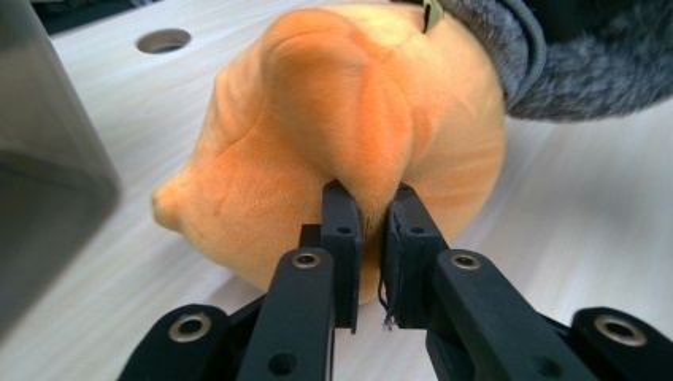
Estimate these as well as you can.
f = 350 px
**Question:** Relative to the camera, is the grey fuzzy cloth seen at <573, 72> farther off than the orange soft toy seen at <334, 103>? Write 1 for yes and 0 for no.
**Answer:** 1

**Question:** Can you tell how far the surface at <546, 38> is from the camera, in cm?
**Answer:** The depth of the surface at <546, 38> is 13.3 centimeters.

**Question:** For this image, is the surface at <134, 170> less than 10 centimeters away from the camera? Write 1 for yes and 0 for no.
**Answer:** 0

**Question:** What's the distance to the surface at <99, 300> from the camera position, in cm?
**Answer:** From where the picture was taken, the surface at <99, 300> is about 16.4 centimeters away.

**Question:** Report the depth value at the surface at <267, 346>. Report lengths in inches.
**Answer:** The range from the camera to the surface at <267, 346> is 2.0 inches.

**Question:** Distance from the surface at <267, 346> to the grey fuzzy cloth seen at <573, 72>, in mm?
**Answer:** In the real scene, the grey fuzzy cloth seen at <573, 72> and the surface at <267, 346> are separated by 153 millimeters, point to point.

